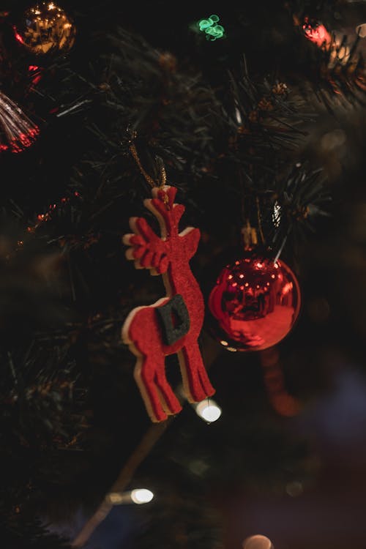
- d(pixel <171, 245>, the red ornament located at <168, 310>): 3.0cm
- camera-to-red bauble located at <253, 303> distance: 40.9cm
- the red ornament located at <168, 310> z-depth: 37.7cm
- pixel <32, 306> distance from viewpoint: 45.0cm
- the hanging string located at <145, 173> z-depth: 38.8cm
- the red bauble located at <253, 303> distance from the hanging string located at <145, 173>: 7.6cm
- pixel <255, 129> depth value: 40.8cm
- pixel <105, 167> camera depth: 39.9cm
